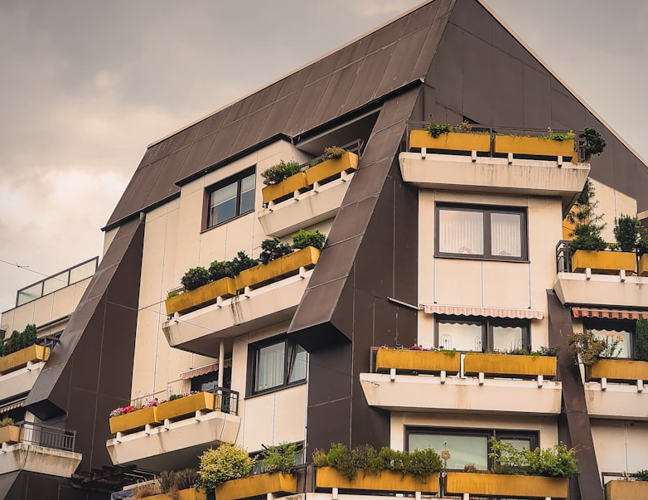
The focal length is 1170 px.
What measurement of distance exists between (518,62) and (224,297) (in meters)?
13.9

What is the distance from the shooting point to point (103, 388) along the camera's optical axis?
44.8 meters

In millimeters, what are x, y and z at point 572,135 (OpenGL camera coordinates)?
(8058, 3713, -37754)

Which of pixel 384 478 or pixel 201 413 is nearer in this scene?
pixel 384 478

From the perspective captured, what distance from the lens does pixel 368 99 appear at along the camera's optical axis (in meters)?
40.7

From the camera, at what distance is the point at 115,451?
40.4 meters

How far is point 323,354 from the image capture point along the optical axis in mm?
34627

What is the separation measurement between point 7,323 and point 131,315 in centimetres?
1159

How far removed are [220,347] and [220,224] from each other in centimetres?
549

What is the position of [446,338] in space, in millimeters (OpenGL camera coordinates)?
(3834, -2781, -36521)

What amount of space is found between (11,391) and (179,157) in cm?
1179

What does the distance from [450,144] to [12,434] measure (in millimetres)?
19582

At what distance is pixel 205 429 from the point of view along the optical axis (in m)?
37.8

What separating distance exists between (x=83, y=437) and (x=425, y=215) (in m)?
15.9

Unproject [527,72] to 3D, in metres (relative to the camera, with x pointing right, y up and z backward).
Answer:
(7.51, 6.54, -42.92)

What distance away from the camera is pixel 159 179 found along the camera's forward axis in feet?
159

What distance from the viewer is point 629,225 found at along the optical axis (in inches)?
1448

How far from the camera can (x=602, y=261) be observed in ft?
119

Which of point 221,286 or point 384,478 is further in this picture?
point 221,286

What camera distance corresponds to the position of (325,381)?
34.3 metres

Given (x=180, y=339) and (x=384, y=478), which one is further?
(x=180, y=339)
